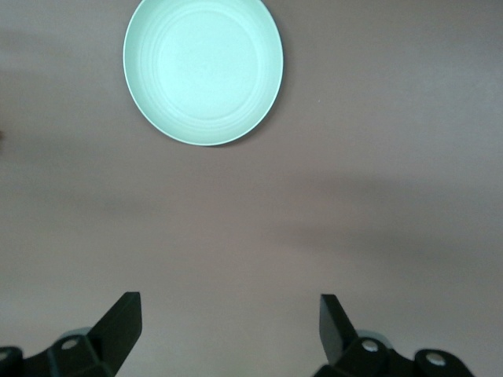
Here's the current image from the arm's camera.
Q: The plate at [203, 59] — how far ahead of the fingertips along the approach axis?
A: 30.9 cm
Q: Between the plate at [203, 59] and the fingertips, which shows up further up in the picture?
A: the plate at [203, 59]
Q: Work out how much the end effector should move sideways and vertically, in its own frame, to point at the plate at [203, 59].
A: left 6.0 cm and up 21.7 cm
